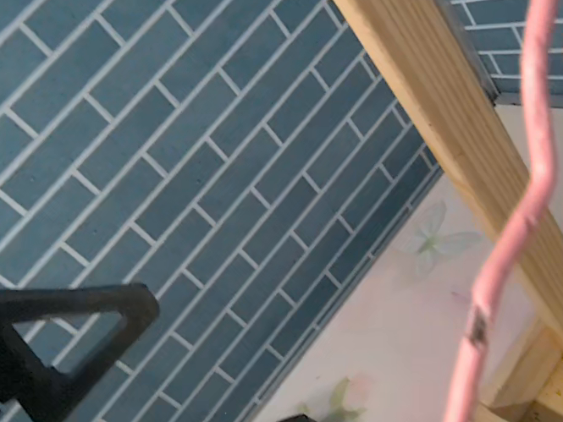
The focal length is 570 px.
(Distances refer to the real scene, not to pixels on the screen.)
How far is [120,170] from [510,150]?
419mm

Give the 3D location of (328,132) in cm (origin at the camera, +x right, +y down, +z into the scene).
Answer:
(6.4, -9.4, 74.8)

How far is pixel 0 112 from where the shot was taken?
1.889 ft

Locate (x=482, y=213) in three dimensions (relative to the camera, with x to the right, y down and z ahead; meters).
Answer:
(0.139, 0.002, 0.384)

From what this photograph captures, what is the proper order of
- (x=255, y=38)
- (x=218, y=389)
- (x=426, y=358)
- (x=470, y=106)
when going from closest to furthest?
1. (x=470, y=106)
2. (x=426, y=358)
3. (x=255, y=38)
4. (x=218, y=389)

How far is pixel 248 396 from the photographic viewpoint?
2.527 feet

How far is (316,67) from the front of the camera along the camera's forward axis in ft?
2.369

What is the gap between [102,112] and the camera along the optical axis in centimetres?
61.8

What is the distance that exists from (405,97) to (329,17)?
0.412 meters

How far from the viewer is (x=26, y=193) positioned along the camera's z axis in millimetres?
600

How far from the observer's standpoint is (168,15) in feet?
2.069

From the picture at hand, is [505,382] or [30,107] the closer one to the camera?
[505,382]

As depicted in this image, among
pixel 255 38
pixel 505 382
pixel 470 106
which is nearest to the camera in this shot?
pixel 470 106

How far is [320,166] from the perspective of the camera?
0.751 m

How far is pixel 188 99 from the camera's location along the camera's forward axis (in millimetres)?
657

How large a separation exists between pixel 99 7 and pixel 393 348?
45.6 centimetres

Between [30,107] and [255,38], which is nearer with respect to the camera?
[30,107]

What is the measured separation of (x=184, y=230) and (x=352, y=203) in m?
0.238

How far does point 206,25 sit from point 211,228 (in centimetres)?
21.9

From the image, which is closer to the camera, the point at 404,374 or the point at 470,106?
the point at 470,106

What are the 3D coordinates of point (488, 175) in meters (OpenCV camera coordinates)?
(0.139, -0.021, 0.374)

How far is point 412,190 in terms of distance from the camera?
833mm

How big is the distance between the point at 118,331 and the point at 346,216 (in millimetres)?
570
